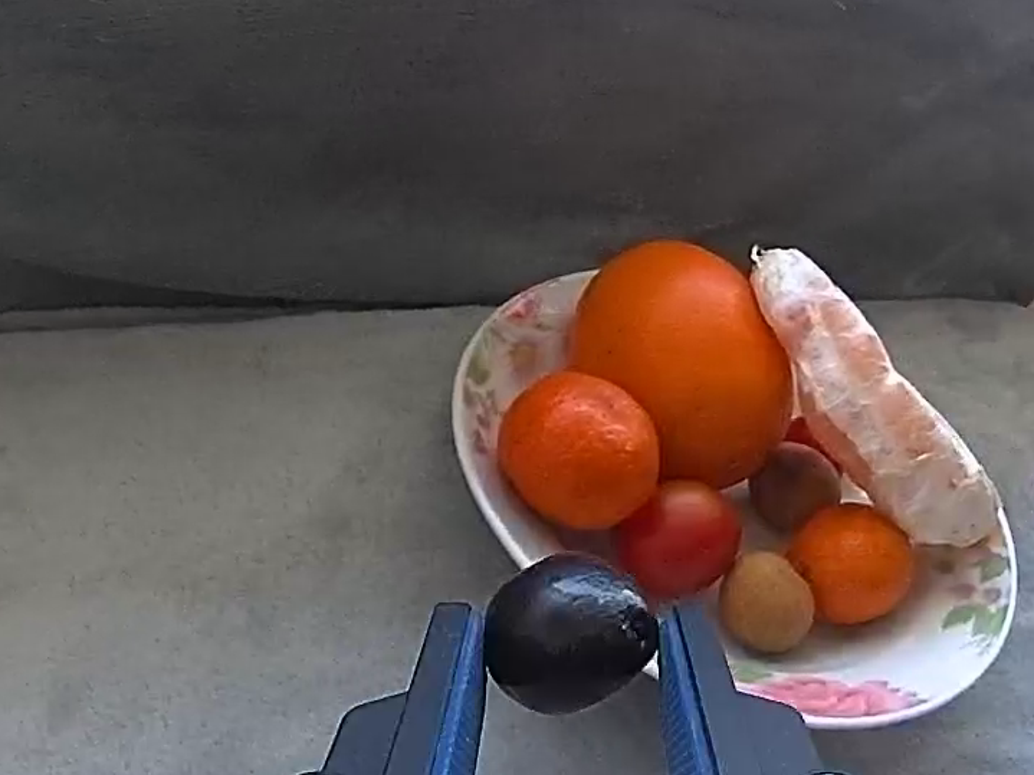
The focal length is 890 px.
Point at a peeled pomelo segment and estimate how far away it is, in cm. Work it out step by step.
Position in the image: (873, 423)
Edges: (816, 440), (899, 374)
Size in the image = √((899 − 816)² + (440 − 374)²) = 106 px
Real size ≈ 2.9 cm
Distance = focal length × real size / size in the image = 890 × 2.9 / 106 = 24.3 cm
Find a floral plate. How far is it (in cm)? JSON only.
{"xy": [896, 669], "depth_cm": 21.8}
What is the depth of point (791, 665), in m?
0.221
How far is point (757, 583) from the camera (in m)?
0.223
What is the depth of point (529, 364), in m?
0.269
